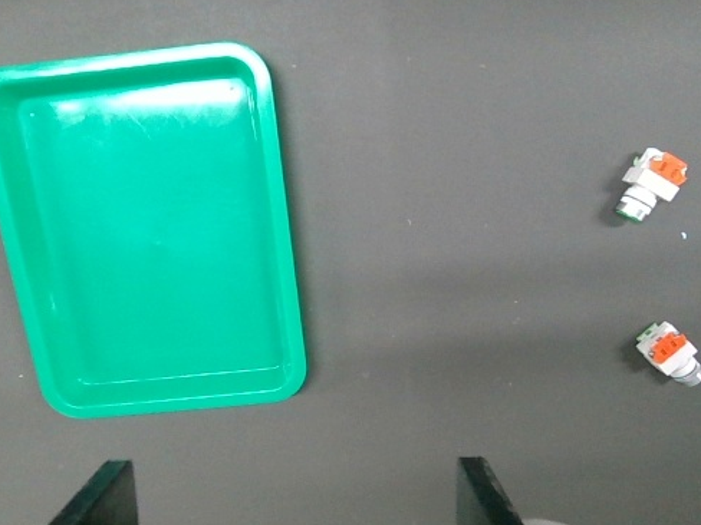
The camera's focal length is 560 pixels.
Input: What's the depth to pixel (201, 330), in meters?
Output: 0.551 m
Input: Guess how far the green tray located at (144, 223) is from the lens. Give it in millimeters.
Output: 529 mm
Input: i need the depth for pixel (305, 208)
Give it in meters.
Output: 0.529 m
